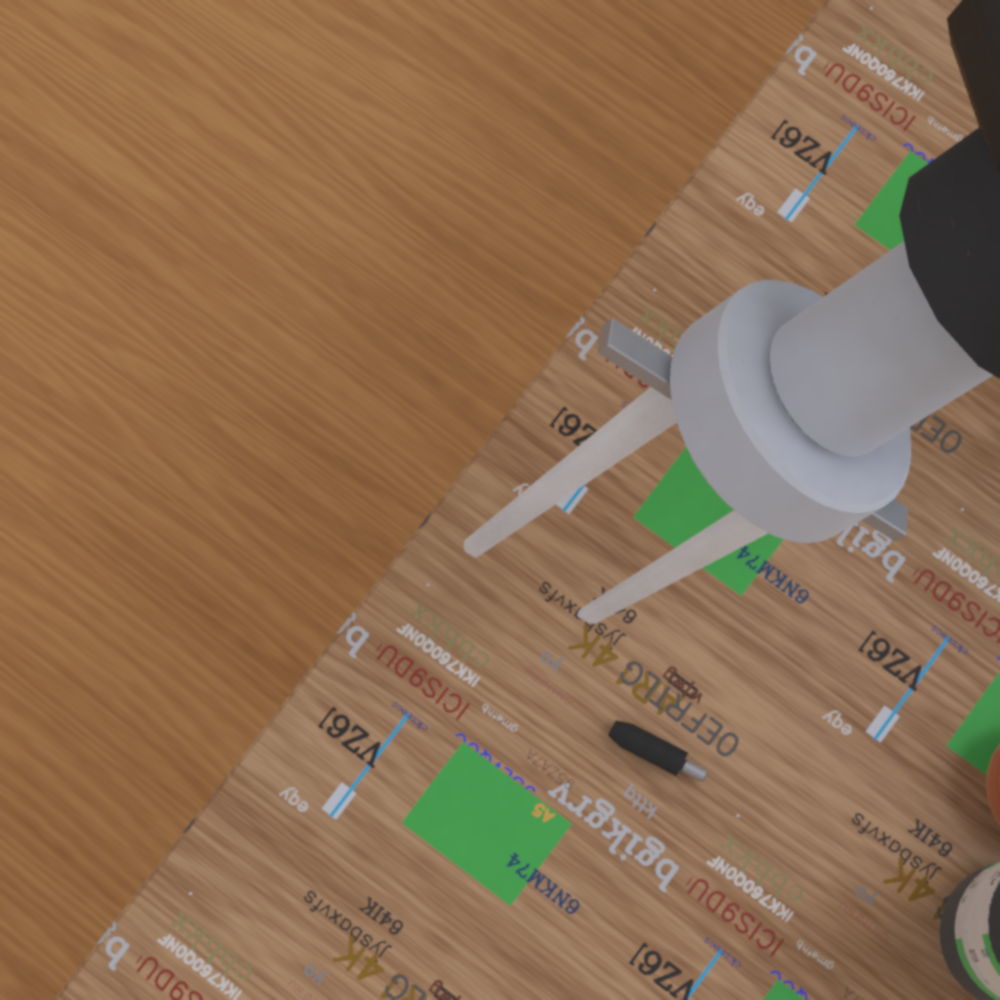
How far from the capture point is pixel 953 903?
1.002 metres

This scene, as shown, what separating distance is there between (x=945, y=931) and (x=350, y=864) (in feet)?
0.804

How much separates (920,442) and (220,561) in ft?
2.567

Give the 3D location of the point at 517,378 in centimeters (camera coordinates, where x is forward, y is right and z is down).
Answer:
(176.9, 1.2, -8.6)

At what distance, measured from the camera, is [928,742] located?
103.8 centimetres

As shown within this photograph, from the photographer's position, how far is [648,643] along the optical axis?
1.049m

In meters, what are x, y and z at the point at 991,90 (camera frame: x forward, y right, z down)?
(0.660, 0.130, -0.109)

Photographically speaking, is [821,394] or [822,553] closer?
[821,394]

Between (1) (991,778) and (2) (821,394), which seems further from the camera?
(1) (991,778)

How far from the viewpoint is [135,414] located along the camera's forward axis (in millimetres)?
1769

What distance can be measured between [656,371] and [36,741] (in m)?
1.050

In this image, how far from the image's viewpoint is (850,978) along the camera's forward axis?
1019 mm

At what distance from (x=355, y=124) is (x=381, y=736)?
33.65 inches

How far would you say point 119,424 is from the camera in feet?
5.800

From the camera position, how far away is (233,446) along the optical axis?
5.785ft

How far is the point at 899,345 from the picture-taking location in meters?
0.714

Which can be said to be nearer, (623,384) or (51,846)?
(623,384)
